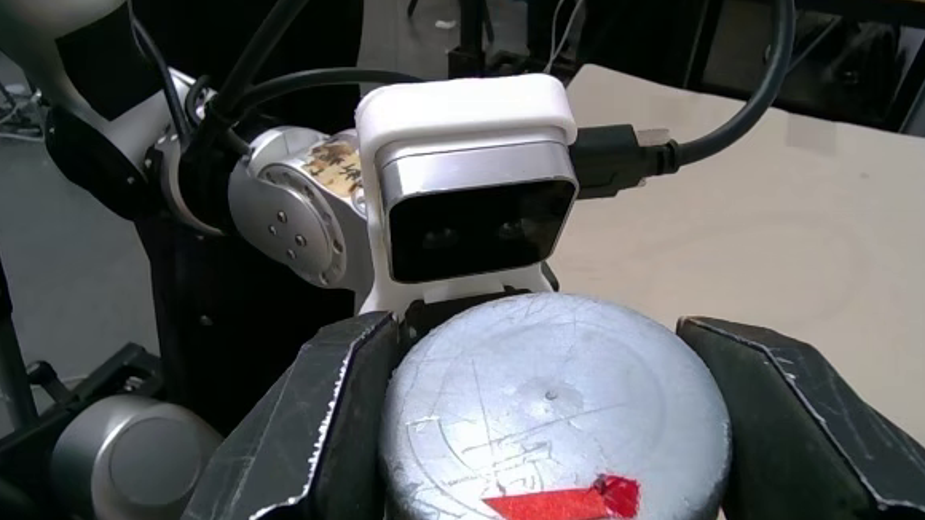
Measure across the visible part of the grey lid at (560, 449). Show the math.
Physical span ≈ 4.2 cm
Endpoints: (384, 417), (724, 479)
Span in pixels = sqrt((724 - 384)^2 + (479 - 417)^2) = 346 px
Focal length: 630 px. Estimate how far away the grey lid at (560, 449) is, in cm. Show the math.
Depth = focal length * physical span / span in pixels = 630 * 4.2 / 346 = 7.6 cm
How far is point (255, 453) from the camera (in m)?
0.063
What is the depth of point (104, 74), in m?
0.276
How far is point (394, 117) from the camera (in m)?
0.128
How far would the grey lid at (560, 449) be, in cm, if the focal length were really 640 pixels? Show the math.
Depth = focal length * physical span / span in pixels = 640 * 4.2 / 346 = 7.8 cm
